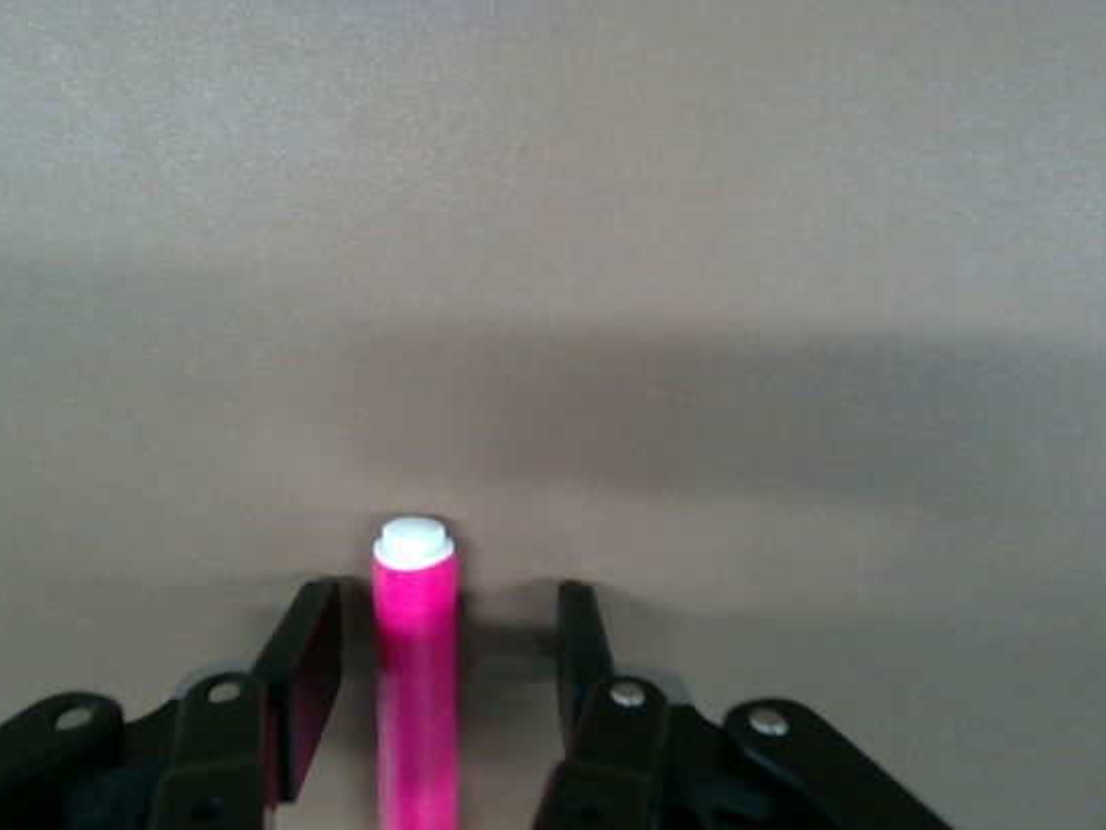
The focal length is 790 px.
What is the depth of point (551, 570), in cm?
15.6
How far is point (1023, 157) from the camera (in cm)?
14.3
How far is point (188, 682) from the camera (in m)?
0.160
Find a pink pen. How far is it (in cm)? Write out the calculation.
Pixel: (415, 666)
Edge pixels: (379, 673), (456, 673)
Span in the image = 456 - 379 = 77 px
Physical span ≈ 1.5 cm
Distance = focal length * physical span / span in the image = 790 * 1.5 / 77 = 15.4 cm
